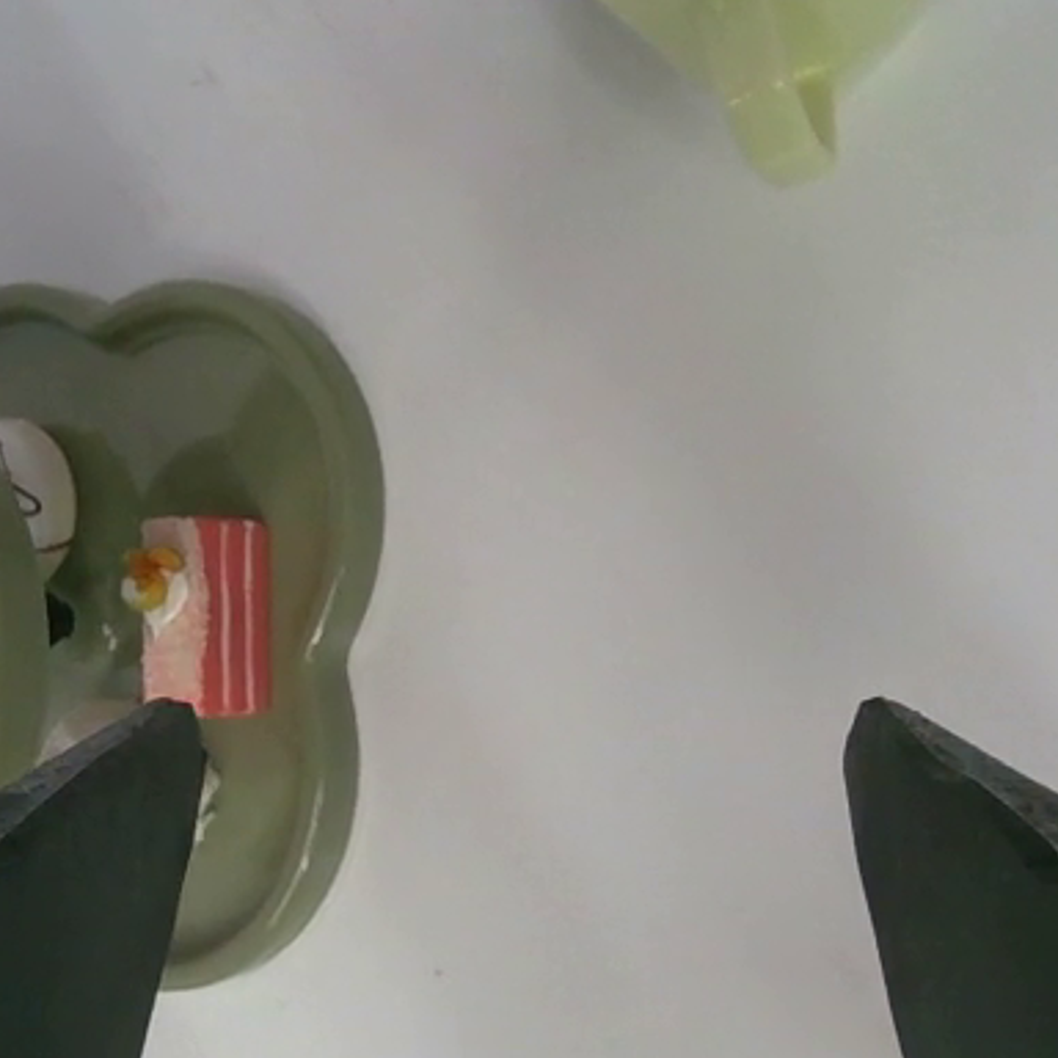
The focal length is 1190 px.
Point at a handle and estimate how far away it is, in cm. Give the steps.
Position in the image: (772, 89)
Edge pixels: (723, 94), (804, 59)
Span in the image = √((804 - 723)² + (94 - 59)²) = 88 px
Physical span ≈ 1.7 cm
Depth = focal length × physical span / span in the image = 1190 × 1.7 / 88 = 23.0 cm
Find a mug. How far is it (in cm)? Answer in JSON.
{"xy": [772, 6], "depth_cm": 23.6}
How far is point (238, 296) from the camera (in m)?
0.41
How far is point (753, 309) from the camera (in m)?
0.34
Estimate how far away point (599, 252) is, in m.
0.36
